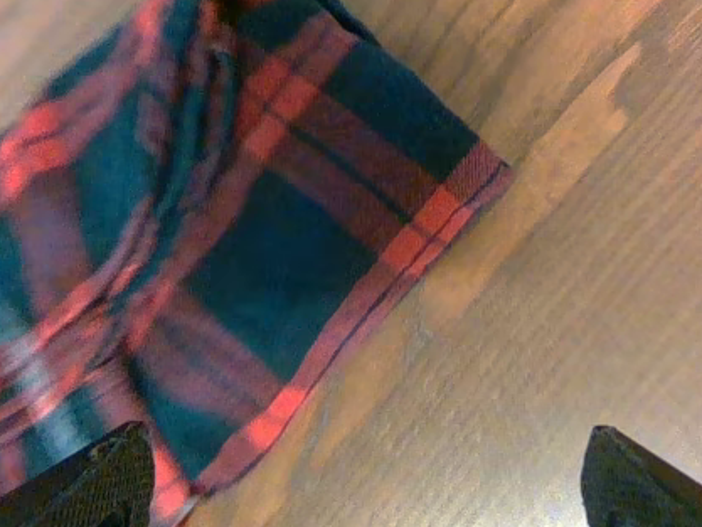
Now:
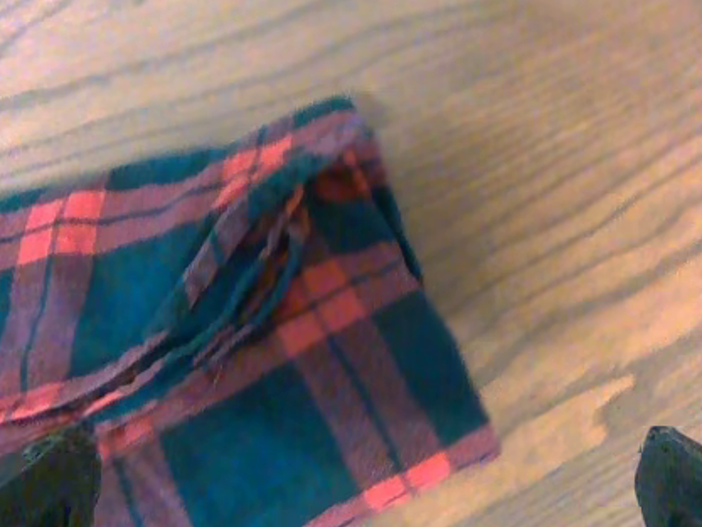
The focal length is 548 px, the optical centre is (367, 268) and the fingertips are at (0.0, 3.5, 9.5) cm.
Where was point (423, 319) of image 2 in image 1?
[371, 63]
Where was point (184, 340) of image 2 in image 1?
[164, 194]
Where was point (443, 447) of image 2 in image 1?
[439, 182]
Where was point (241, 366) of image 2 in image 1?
[225, 192]
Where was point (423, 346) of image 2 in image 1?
[380, 88]
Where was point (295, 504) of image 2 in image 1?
[321, 290]
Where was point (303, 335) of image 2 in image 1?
[267, 137]
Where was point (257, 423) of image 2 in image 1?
[257, 232]
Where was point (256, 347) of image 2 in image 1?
[231, 169]
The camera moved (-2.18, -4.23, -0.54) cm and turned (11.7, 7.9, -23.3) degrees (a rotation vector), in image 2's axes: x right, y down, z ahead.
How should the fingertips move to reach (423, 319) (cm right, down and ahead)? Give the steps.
Match in image 1: (371, 63)
Lens distortion: small
With the camera's turn undone = (371, 63) rotated by (-11.7, -7.9, 23.3) degrees = (354, 183)
Parallax in y = 183 - 319 = -136 px
Pixels from centre = 183 - 268 = -85 px
Depth = (focal length * move down - pixels from centre * move ahead) / parallax = (548 * (-4.23) - (-85) * (-0.54)) / (-136) = (-2318.04 - 45.9) / (-136) = -2363.94 / (-136) = 17.4 cm
Right of the camera = (x - centre x) * depth / focal length = (423 - 367) * 17.4 / 548 = 1.8 cm
Down from the camera = (y - centre y) * depth / focal length = (319 - 268) * 17.4 / 548 = 1.6 cm
Offset = (right, down, depth) - fingertips = (1.8, 1.6, 17.4) - (0.0, 3.5, 9.5) = (1.8, -1.9, 7.9) cm
If I closed now, would that point be between the fingertips? no
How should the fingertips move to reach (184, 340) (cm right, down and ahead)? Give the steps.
Match in image 1: (164, 194)
Lens distortion: small
With the camera's turn undone = (164, 194) rotated by (-11.7, -7.9, 23.3) degrees = (106, 210)
Parallax in y = 210 - 340 = -130 px
Pixels from centre = 210 - 268 = -58 px
Depth = (focal length * move down - pixels from centre * move ahead) / parallax = (548 * (-4.23) - (-58) * (-0.54)) / (-130) = (-2318.04 - 31.32) / (-130) = -2349.36 / (-130) = 18.1 cm
Right of the camera = (x - centre x) * depth / focal length = (184 - 367) * 18.1 / 548 = -6.0 cm
Down from the camera = (y - centre y) * depth / focal length = (340 - 268) * 18.1 / 548 = 2.4 cm
Offset = (right, down, depth) - fingertips = (-6.0, 2.4, 18.1) - (0.0, 3.5, 9.5) = (-6.0, -1.1, 8.6) cm
If I closed now, would that point be between the fingertips? no
